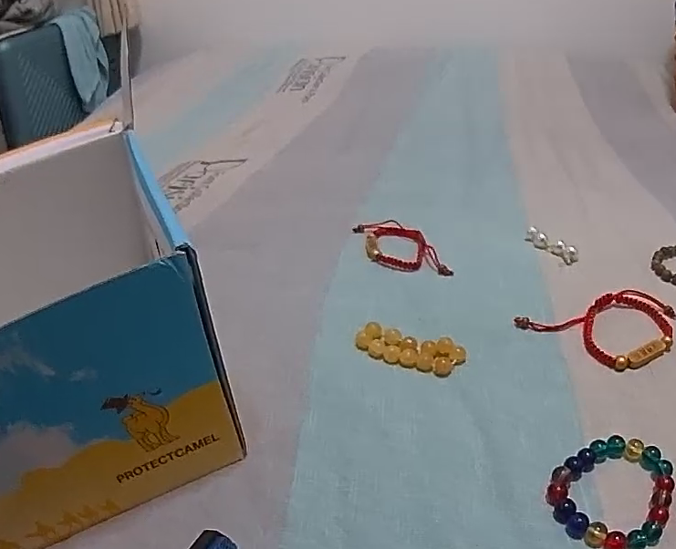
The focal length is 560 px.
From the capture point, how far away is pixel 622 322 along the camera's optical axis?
31.5 cm

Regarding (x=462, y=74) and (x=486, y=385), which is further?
(x=462, y=74)

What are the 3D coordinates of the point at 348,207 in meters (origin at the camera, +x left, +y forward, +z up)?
(-0.008, 0.513, 0.061)

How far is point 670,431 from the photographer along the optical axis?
0.240 metres

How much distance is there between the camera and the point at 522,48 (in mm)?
1170

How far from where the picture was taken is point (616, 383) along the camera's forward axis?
0.274m

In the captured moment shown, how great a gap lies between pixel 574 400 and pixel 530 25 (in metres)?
1.170

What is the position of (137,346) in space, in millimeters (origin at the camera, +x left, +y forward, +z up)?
(80, 212, -25)

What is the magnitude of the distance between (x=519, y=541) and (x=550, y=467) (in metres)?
0.044

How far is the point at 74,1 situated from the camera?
118.8cm

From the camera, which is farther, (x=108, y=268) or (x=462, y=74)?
(x=462, y=74)

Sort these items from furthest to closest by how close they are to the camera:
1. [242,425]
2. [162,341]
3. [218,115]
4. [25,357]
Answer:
[218,115] > [242,425] > [162,341] > [25,357]

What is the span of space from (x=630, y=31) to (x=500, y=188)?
3.065 feet

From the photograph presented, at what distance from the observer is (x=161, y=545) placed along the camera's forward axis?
0.225 meters

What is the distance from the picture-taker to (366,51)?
47.27 inches

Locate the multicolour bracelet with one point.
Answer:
(611, 497)

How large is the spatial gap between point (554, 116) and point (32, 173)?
0.715m

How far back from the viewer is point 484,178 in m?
0.569
